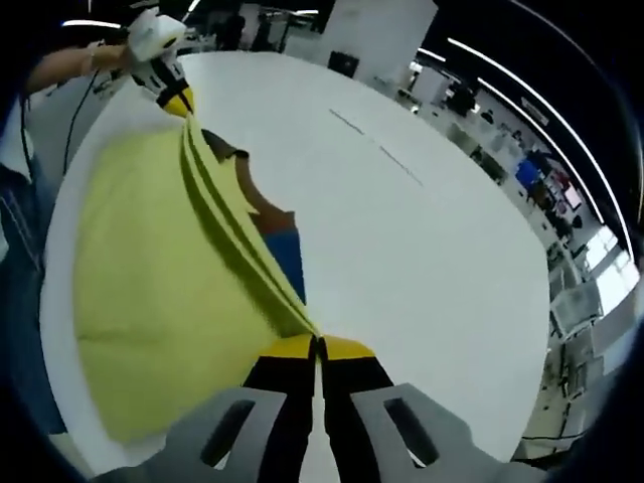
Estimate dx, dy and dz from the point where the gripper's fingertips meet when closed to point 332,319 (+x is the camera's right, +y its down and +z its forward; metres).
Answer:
(0.000, 0.003, 0.025)

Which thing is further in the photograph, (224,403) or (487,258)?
(487,258)

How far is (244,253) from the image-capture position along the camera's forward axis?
0.155 meters

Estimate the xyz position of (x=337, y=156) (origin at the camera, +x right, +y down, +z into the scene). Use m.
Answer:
(0.029, -0.128, 0.299)

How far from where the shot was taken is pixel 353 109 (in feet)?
1.649

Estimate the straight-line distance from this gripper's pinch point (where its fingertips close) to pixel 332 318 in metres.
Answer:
0.025

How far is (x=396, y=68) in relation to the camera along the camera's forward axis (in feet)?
5.760

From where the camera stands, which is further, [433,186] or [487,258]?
[433,186]

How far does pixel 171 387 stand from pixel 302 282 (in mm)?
122

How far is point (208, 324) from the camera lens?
0.388ft

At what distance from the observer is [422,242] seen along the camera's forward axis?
9.29 inches

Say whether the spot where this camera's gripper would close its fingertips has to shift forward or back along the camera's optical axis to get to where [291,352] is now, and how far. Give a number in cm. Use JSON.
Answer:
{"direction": "back", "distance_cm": 3.8}

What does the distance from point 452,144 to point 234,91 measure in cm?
80.0

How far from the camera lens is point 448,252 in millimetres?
241

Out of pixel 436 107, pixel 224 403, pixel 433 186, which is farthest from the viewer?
pixel 436 107

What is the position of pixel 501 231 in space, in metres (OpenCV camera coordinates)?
(0.422, -0.023, 0.355)

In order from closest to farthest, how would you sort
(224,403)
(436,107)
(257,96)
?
(224,403) < (257,96) < (436,107)

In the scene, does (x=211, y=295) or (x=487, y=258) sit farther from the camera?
(x=487, y=258)

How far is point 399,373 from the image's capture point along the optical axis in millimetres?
136

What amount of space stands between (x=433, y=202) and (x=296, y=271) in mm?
262

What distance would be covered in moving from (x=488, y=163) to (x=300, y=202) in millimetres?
4491

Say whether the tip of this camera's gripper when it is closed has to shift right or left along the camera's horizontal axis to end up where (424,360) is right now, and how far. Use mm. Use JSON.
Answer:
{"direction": "right", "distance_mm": 80}

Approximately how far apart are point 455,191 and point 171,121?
0.565 meters

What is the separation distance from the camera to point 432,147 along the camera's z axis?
0.517 m

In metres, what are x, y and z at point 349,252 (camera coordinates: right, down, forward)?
(0.029, 0.009, 0.196)

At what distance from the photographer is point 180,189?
17.8cm

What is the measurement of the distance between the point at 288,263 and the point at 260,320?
5.0 cm
